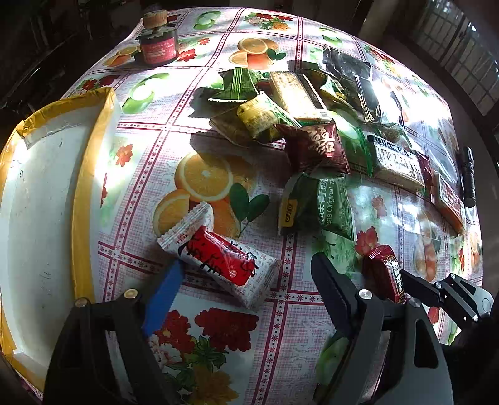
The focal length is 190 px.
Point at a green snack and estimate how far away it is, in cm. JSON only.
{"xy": [312, 204], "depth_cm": 11.5}
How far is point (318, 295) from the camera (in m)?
0.122
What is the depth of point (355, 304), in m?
0.064
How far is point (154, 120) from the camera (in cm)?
16.4
